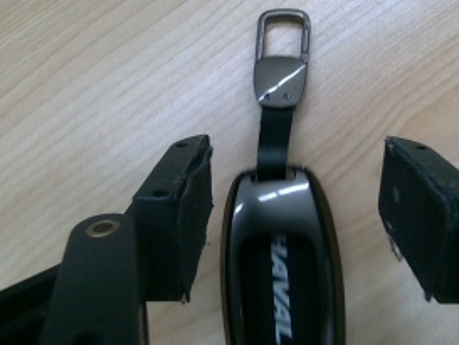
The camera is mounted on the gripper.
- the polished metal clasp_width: 2.0 centimetres.
